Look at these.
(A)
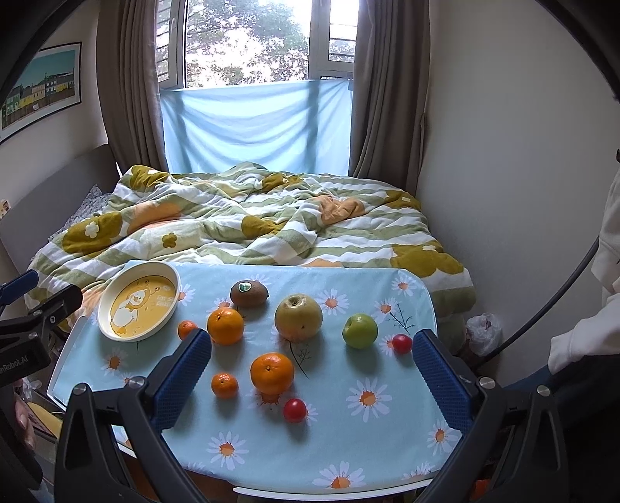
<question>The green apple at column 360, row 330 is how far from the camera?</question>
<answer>32.8 cm</answer>
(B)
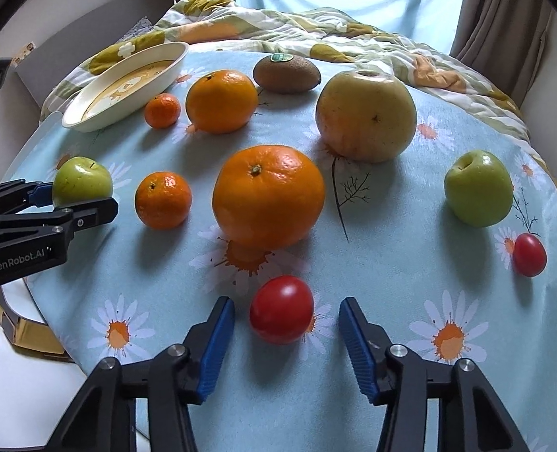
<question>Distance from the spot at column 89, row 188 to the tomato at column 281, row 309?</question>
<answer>15.0 cm</answer>
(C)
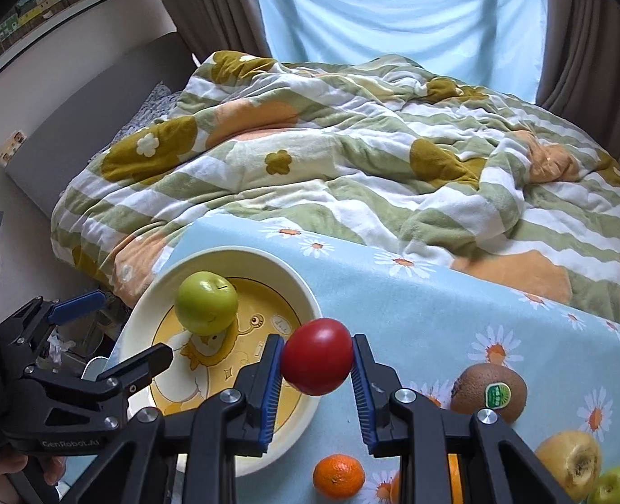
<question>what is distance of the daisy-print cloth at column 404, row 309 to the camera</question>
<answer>22.3 cm</answer>
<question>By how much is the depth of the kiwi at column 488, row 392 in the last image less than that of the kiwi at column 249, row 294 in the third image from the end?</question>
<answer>24.8 cm</answer>
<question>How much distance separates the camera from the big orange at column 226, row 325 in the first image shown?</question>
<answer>32.2 cm</answer>
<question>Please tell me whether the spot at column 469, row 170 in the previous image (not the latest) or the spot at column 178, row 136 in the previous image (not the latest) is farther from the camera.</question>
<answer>the spot at column 178, row 136 in the previous image (not the latest)</answer>
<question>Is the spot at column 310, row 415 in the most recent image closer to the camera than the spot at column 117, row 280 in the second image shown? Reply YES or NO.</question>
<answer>NO</answer>
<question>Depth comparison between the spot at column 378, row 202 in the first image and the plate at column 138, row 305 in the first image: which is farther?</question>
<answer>the spot at column 378, row 202 in the first image</answer>
